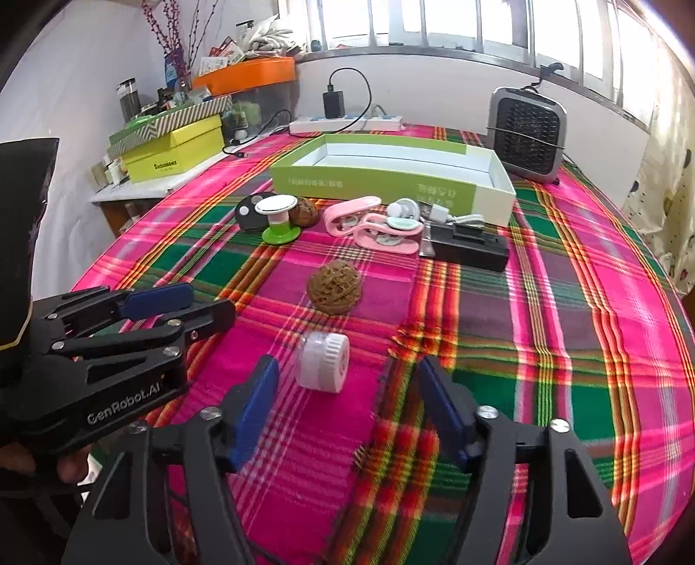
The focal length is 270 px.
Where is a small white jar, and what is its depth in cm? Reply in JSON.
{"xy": [322, 362], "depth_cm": 10.7}
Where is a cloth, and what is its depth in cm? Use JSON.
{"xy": [543, 304], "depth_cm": 14.6}
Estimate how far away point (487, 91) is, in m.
0.443
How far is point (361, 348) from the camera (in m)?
0.138
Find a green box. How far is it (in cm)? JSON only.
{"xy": [391, 174], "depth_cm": 21.3}
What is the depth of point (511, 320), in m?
0.141
